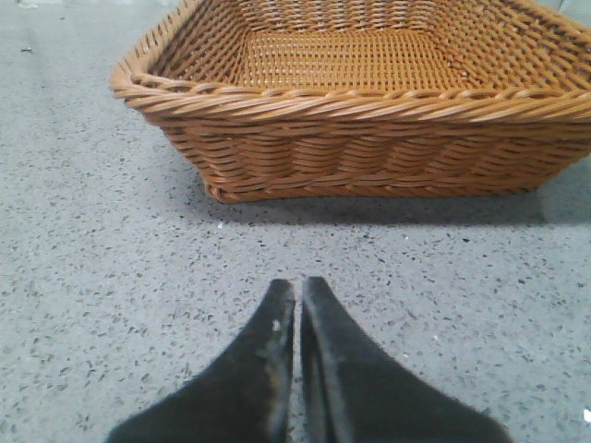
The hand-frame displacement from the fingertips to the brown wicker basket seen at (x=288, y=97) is 0.1 centimetres left, 4.9 centimetres up and 7.9 centimetres forward.
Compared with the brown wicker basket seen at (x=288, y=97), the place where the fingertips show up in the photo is lower.
